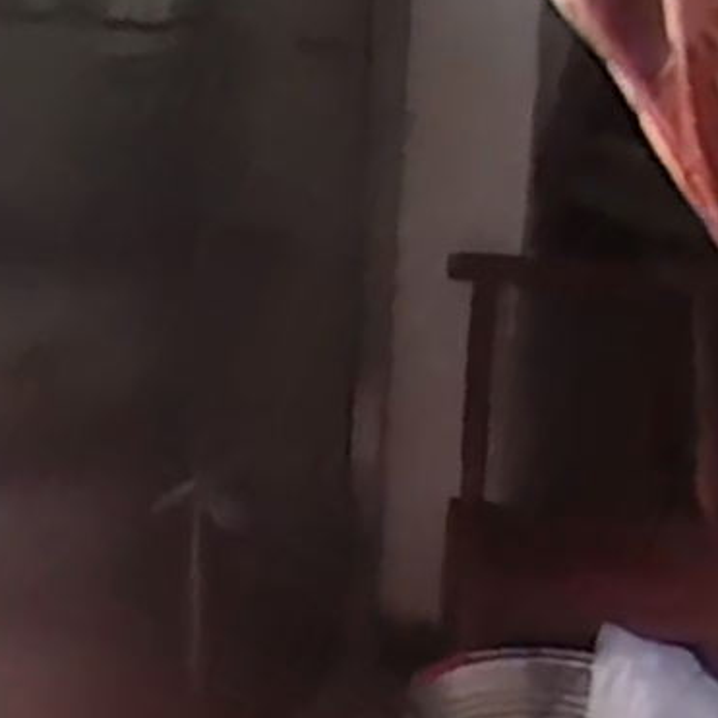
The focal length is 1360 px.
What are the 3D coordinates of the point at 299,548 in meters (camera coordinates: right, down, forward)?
(-0.090, 0.282, 2.019)

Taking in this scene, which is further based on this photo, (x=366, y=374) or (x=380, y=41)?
(x=366, y=374)

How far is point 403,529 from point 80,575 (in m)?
0.49

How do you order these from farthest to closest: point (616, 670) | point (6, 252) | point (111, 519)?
point (111, 519), point (6, 252), point (616, 670)

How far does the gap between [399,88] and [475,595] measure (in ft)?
2.60

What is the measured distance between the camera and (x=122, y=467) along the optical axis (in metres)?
1.91

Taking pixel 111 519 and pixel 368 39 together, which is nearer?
pixel 368 39

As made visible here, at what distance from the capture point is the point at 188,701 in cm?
198.5

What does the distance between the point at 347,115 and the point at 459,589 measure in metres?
0.76

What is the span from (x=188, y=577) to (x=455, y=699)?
601 millimetres

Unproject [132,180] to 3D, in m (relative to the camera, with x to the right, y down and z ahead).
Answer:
(-0.286, -0.224, 1.708)

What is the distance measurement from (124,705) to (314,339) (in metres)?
0.60

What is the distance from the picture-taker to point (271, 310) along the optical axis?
6.154 ft

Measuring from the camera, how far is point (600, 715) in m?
1.42

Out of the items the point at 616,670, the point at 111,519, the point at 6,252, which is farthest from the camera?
the point at 111,519

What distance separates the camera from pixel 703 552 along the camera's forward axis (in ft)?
5.57

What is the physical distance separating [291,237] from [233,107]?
0.689 ft

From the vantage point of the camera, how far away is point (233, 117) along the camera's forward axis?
1675mm

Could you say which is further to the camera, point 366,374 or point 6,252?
point 366,374

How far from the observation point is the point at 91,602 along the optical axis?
6.229 feet

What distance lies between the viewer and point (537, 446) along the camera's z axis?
6.429 ft

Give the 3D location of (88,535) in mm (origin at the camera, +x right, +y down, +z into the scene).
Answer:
(-381, 248, 1886)

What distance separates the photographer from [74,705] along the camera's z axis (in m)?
1.89
